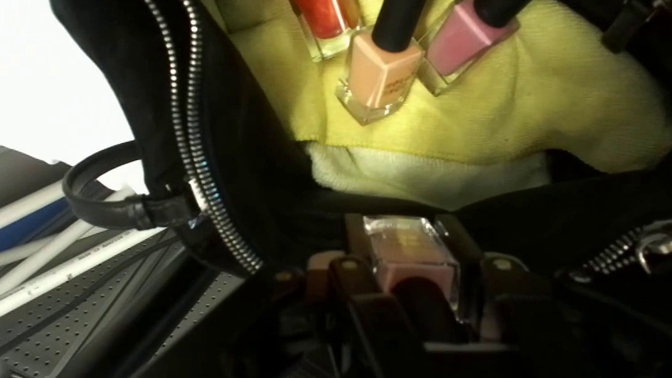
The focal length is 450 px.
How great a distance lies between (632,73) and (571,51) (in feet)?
0.086

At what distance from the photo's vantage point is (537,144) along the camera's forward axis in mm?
243

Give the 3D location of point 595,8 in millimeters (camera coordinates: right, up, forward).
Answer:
(106, 74, 189)

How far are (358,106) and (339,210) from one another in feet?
0.193

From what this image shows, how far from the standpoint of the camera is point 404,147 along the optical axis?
253 mm

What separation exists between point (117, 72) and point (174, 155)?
40 mm

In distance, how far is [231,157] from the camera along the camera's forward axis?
179 millimetres

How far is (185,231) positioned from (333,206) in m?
0.071

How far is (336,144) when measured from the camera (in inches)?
10.19

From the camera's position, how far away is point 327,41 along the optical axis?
0.229 metres

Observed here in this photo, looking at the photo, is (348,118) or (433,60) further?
(348,118)

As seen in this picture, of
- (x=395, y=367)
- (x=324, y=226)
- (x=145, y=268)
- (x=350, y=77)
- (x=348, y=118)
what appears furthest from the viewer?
(x=145, y=268)

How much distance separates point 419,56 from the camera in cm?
21.2

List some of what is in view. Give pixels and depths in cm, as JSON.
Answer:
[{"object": "peach bottle", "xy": [382, 74], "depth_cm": 21.0}, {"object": "red bottle", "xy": [325, 4], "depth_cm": 21.8}, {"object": "pink bottle", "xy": [465, 41], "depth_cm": 20.0}]

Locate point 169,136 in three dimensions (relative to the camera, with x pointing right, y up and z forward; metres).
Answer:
(-0.065, 0.020, 0.174)

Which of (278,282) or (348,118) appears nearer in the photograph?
(278,282)

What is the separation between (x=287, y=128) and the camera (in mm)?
238

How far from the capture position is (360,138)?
0.843 ft
